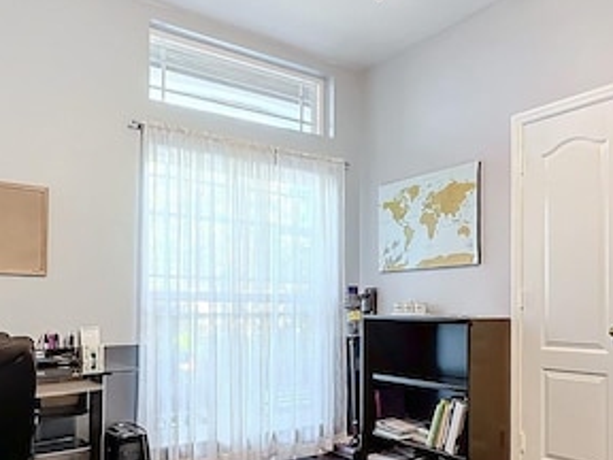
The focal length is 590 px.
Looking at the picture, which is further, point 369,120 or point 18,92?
point 369,120

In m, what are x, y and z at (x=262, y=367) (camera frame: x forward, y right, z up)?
(3.81, -0.27, -0.93)

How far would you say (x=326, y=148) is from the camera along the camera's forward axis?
438cm

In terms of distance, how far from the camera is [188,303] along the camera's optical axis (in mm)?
3629

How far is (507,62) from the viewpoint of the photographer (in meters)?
3.49

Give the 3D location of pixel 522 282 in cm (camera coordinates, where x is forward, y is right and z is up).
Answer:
(323, 125, -31)

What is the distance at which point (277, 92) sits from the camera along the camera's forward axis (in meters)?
4.37

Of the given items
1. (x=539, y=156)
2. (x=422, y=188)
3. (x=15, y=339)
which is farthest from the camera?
(x=422, y=188)

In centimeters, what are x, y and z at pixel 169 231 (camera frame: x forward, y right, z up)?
(364, -79, -4)

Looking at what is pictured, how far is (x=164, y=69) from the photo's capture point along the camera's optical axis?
3957 mm

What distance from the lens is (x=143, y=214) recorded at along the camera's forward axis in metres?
3.61

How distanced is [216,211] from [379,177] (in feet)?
4.19

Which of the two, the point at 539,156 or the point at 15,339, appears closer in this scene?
the point at 15,339

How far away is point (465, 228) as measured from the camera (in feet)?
11.8

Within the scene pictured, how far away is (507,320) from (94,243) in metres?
2.39

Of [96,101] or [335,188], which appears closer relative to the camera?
[96,101]

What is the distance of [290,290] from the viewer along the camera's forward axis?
399 cm

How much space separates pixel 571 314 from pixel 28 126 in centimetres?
304

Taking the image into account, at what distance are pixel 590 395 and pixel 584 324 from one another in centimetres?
36

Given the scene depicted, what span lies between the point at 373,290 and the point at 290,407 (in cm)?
104

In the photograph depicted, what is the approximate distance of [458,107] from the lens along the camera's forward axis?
380 cm

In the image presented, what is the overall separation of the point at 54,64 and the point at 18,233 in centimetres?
95

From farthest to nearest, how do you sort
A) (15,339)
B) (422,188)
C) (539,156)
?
(422,188)
(539,156)
(15,339)
